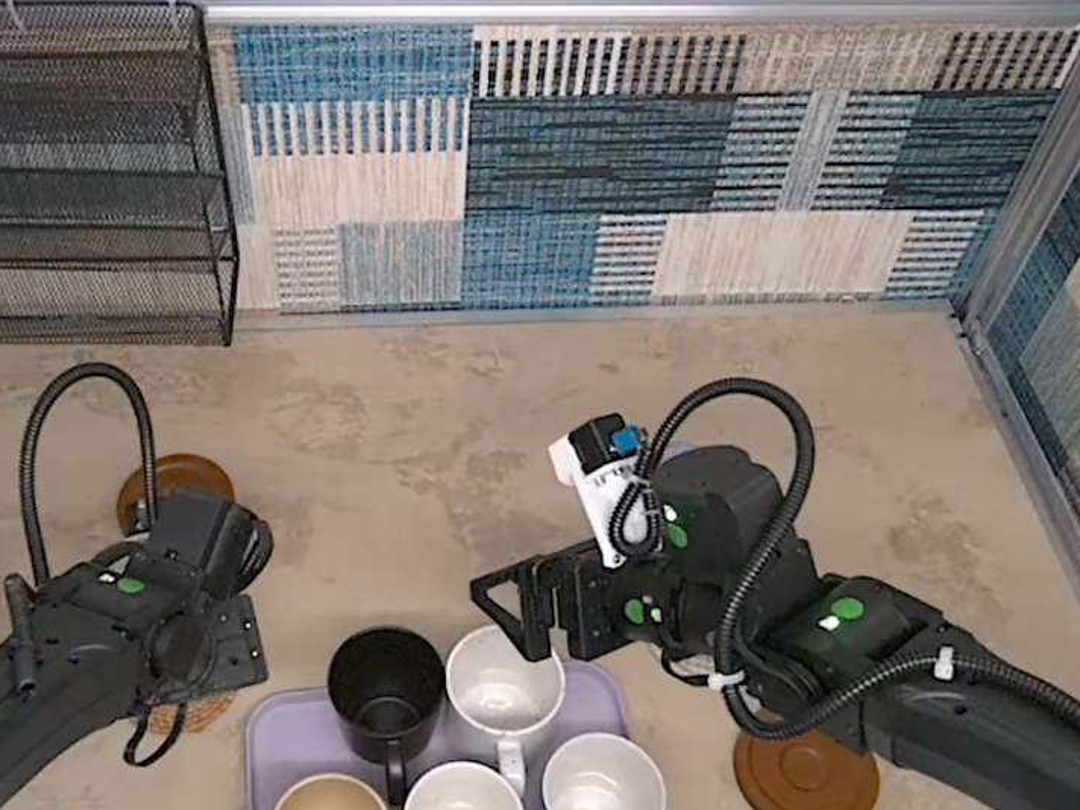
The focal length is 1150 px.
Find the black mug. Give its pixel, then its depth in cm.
(387, 693), 93.1 cm
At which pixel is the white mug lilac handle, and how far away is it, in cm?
(602, 795), 88.1 cm
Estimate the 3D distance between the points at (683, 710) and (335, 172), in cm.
59.6
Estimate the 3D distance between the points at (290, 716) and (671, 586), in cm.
37.8
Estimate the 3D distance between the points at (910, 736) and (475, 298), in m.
0.77
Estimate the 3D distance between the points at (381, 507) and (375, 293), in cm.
27.4
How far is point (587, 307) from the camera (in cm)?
126.6
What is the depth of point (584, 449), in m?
0.73
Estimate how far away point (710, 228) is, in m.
1.20
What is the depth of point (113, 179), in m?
1.13
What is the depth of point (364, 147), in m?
1.11
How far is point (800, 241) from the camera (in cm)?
120.7
